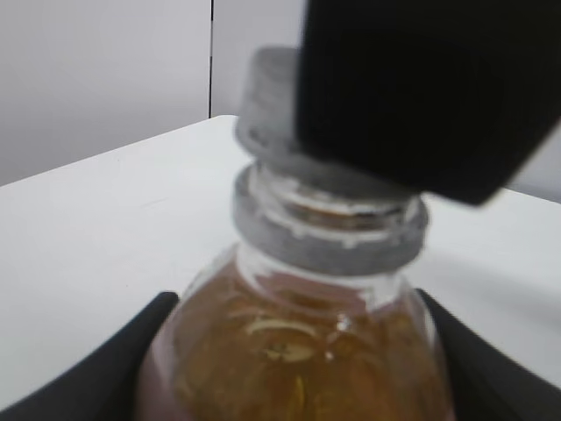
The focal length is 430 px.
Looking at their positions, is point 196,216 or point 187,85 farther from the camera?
point 187,85

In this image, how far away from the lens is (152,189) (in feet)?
1.371

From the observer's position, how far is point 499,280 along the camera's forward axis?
0.335m

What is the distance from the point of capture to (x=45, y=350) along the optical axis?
0.236 meters

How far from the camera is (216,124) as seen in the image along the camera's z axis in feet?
2.045

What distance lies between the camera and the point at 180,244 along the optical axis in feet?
1.129

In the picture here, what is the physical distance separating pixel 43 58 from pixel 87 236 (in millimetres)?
265

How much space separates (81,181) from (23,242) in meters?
0.103

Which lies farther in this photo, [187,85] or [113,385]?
[187,85]

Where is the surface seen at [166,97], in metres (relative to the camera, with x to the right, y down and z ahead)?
(-0.178, -0.153, 0.657)

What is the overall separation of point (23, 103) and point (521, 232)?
53.9 cm

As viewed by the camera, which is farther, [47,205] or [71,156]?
[71,156]

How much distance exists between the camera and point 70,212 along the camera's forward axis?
1.173 ft

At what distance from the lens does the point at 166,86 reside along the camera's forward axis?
0.650m

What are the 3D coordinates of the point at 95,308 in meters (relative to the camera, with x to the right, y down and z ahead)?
(-0.116, 0.068, 0.269)

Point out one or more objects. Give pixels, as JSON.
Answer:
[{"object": "cap", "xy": [272, 96]}]

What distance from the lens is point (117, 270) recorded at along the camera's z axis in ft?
0.998

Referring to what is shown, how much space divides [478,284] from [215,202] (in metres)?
0.238
